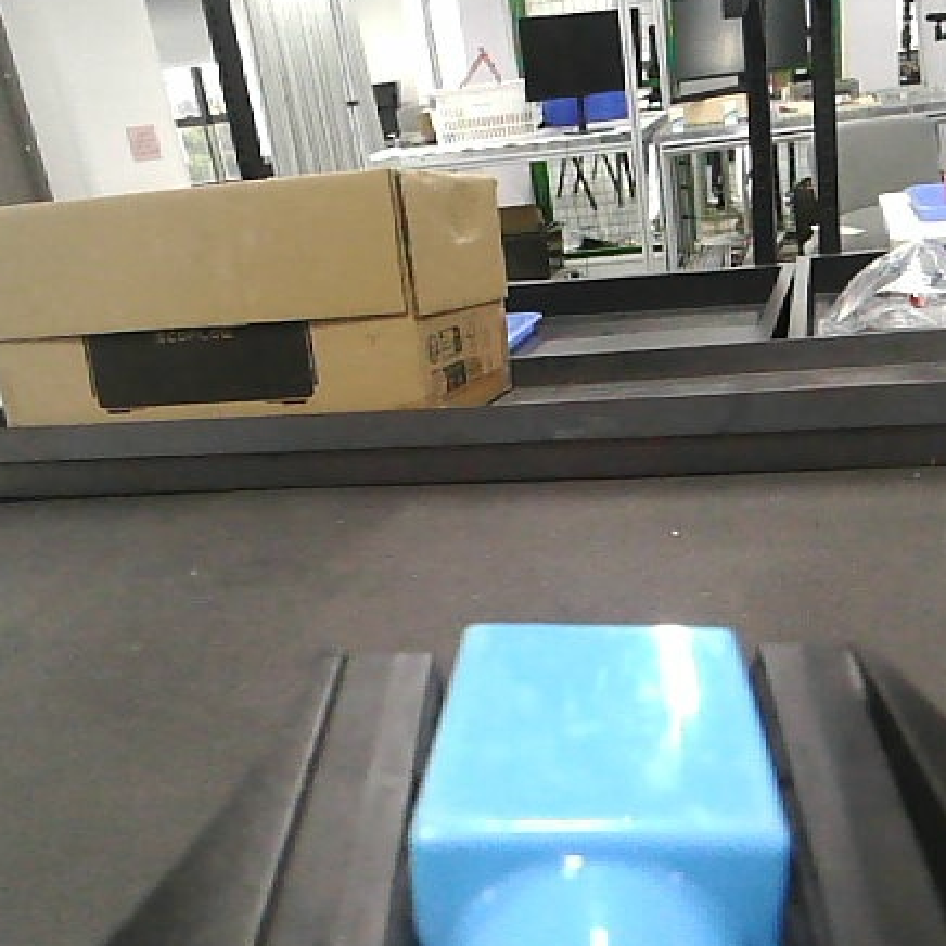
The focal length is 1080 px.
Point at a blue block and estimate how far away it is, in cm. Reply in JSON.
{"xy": [602, 764], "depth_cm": 9.0}
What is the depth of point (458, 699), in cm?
10.0
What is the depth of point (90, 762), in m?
0.659
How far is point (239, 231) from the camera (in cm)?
99.0
